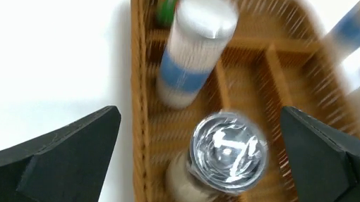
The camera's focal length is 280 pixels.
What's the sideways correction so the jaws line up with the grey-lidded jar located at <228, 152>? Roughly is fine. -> 2 centimeters right.
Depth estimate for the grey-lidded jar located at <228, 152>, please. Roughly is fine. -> 21 centimeters.
